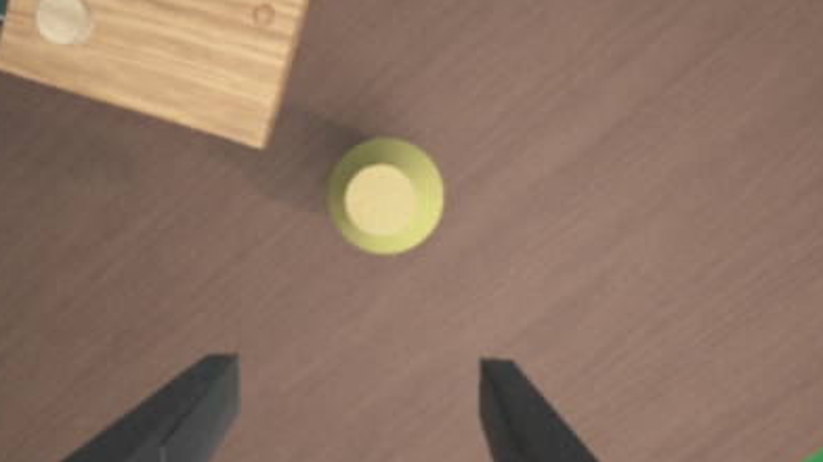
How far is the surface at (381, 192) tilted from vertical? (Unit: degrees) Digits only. 90
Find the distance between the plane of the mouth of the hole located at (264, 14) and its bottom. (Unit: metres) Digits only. 0.009
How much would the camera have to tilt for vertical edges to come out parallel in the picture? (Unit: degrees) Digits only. 83
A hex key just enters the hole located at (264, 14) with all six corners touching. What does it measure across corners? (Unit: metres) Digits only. 0.016
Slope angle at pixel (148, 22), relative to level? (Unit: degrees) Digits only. 0
